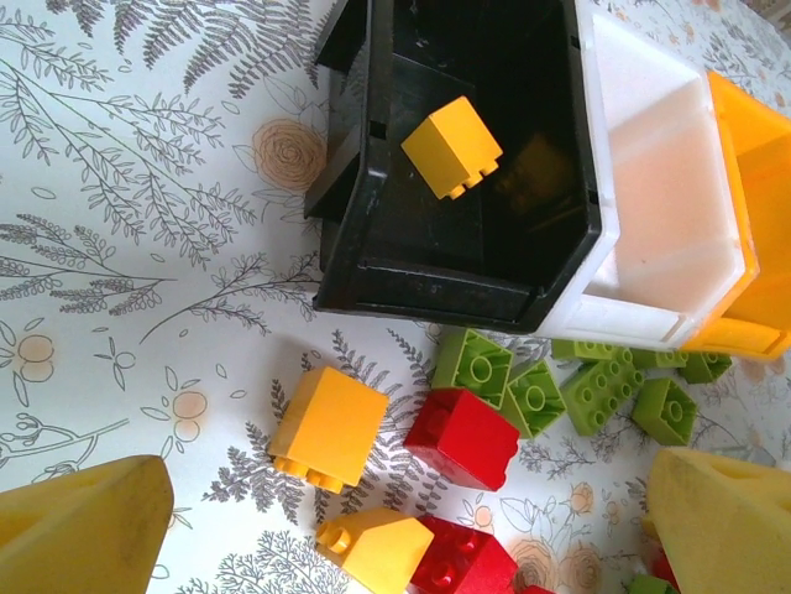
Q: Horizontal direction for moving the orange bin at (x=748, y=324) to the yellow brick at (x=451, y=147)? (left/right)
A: Left
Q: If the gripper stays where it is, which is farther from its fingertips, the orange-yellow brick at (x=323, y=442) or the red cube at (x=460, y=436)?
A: The red cube
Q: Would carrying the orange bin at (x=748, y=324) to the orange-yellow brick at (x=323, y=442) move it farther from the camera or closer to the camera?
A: Closer
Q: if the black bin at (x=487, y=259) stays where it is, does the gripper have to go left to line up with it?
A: No
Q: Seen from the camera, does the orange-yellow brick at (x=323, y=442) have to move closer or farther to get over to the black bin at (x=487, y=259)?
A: Farther
